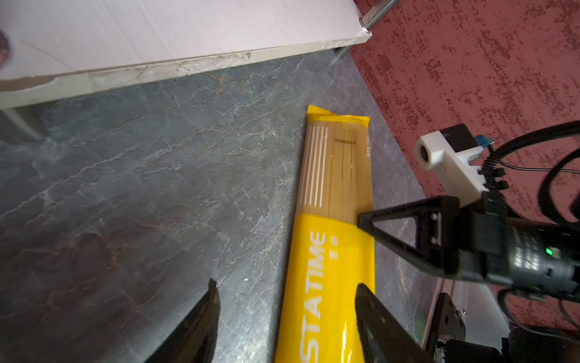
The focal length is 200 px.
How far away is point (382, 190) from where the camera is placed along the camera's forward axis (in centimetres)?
35.6

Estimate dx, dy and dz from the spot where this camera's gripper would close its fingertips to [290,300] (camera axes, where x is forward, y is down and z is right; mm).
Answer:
(89, 50, 3)

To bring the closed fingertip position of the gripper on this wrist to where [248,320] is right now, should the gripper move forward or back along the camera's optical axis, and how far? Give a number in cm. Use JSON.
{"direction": "forward", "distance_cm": 7.6}

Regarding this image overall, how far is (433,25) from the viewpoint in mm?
404

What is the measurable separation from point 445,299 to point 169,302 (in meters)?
0.416

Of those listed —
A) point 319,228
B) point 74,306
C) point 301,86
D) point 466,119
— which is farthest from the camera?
point 466,119

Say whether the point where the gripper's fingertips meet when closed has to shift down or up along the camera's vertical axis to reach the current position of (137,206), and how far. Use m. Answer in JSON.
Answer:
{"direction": "up", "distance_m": 0.033}

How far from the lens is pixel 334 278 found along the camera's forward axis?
7.58 inches

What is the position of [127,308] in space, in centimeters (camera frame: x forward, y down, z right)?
(13.1, 7.7, -10.4)

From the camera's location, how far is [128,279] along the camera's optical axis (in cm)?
13.6

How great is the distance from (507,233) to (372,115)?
1.052 feet

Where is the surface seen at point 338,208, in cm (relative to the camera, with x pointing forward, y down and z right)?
(22.2, 2.8, 5.5)

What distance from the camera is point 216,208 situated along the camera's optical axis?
0.184 m

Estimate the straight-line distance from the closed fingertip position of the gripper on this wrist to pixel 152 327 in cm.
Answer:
10.6

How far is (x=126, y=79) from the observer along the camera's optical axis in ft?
0.395

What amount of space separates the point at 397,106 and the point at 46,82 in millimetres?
565

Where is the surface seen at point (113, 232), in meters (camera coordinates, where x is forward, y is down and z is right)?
(0.139, 0.033, -0.119)

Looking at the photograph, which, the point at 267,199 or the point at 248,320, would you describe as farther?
the point at 267,199

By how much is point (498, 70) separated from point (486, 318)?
46.2 cm

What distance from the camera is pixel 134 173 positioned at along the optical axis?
6.17 inches

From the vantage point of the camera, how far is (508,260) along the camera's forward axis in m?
0.148

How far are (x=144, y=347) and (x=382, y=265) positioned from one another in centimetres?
28.0

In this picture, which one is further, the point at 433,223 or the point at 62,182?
the point at 433,223

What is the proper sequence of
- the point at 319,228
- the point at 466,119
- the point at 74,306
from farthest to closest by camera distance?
1. the point at 466,119
2. the point at 319,228
3. the point at 74,306

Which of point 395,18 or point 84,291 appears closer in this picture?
point 84,291

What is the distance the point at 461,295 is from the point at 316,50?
1.627ft

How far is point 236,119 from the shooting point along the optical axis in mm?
227
